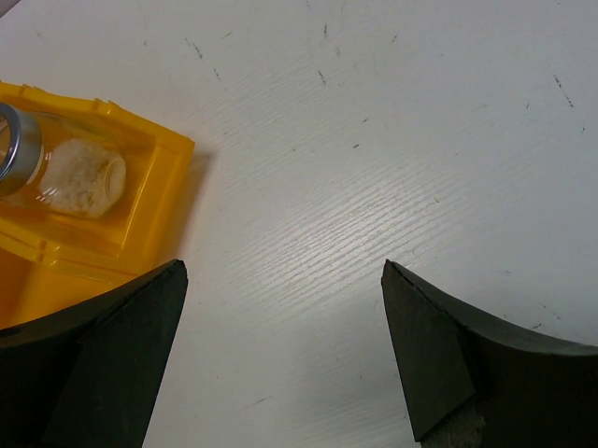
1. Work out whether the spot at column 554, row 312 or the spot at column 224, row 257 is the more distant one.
The spot at column 224, row 257.
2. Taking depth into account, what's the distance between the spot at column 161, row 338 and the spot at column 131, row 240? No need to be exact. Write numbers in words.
Nineteen centimetres.
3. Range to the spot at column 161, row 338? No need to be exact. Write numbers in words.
Twelve centimetres.
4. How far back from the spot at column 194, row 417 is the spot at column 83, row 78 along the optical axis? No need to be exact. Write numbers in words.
Ten centimetres.
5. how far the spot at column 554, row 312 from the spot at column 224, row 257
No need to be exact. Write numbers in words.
Twenty-four centimetres.
